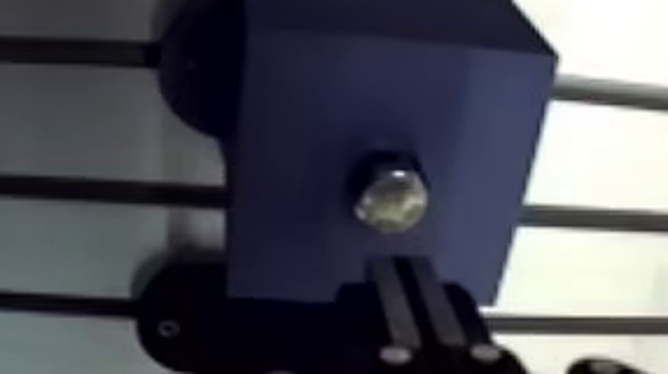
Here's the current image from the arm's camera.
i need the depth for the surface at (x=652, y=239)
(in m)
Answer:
0.330 meters
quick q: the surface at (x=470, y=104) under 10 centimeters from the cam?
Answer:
No
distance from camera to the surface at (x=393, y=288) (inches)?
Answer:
6.4 inches
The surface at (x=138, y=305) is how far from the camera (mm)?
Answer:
314 millimeters
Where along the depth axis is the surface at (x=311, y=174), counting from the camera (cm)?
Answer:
21.7 centimeters
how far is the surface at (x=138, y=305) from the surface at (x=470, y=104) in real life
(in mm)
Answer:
157 millimeters
